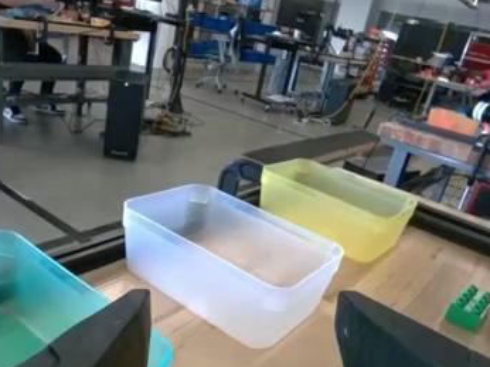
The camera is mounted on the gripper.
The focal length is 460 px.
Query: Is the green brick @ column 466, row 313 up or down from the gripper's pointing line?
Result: down
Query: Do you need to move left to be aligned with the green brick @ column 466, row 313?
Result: no
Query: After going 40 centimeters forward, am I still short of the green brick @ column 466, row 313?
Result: no
